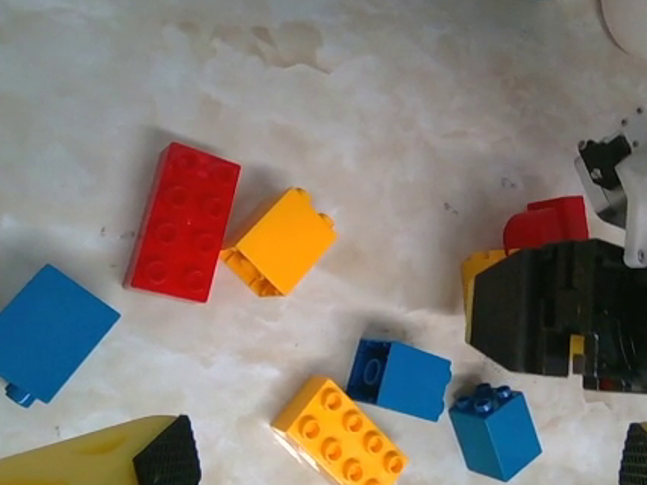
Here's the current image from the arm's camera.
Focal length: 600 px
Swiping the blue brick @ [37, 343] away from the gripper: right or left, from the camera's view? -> left
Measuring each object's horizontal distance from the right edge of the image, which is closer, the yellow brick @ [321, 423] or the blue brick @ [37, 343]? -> the yellow brick
